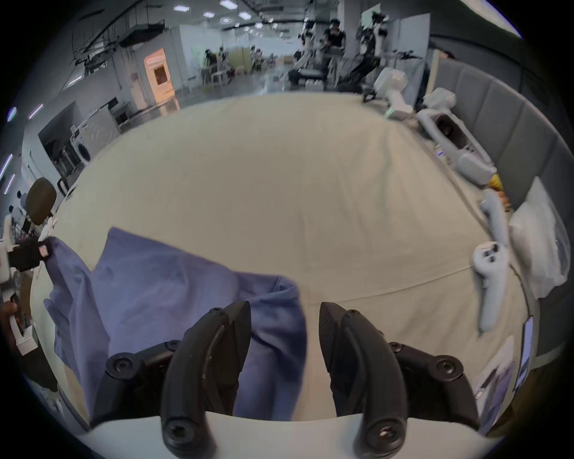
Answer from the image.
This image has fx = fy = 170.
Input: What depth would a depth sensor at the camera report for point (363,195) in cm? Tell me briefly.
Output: Looking through the camera, point (363,195) is about 20.4 centimetres away.
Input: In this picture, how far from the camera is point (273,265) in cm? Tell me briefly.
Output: Along the camera's viewing axis, point (273,265) is 15.8 centimetres out.
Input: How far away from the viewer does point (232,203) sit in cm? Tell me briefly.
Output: From the lens, point (232,203) is about 20.2 centimetres away.
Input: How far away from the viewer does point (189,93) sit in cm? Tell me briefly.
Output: The estimated depth of point (189,93) from the camera is 335.4 centimetres.
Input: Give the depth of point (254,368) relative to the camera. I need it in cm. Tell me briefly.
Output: The camera is separated from point (254,368) by 10.6 centimetres.
